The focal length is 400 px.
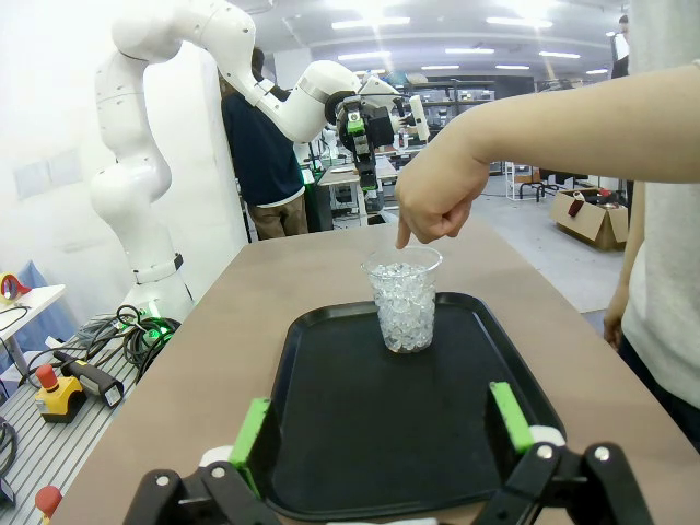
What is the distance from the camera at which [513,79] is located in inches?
209.29

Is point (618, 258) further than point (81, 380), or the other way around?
point (618, 258)

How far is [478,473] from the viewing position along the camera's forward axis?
26.4 cm

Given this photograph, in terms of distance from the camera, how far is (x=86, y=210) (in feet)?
6.217

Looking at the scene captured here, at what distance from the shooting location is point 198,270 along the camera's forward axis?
6.530 ft

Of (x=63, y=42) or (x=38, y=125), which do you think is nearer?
(x=63, y=42)

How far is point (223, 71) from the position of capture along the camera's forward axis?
699mm

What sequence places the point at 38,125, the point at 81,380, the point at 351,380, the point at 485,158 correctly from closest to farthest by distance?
the point at 485,158 → the point at 351,380 → the point at 81,380 → the point at 38,125

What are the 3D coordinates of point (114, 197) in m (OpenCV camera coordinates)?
(-0.433, -0.149, 0.668)

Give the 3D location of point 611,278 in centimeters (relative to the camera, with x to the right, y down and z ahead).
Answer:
(181.1, 1.8, 225.0)

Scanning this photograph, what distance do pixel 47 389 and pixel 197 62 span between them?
1583 millimetres

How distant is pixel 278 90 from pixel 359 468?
2.364 feet

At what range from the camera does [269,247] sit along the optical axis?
36.51 inches

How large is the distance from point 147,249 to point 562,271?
259.3 centimetres

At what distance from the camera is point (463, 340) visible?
0.434m

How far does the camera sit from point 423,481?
26.8cm

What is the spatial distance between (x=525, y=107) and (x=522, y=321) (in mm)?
272

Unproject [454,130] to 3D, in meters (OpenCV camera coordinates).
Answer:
(0.094, -0.120, 0.308)

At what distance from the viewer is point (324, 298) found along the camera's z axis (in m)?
0.611

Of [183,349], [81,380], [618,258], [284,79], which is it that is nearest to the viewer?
[183,349]

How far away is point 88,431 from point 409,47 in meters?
6.061

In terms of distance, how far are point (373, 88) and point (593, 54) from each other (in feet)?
22.667

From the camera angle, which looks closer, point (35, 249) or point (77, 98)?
point (77, 98)
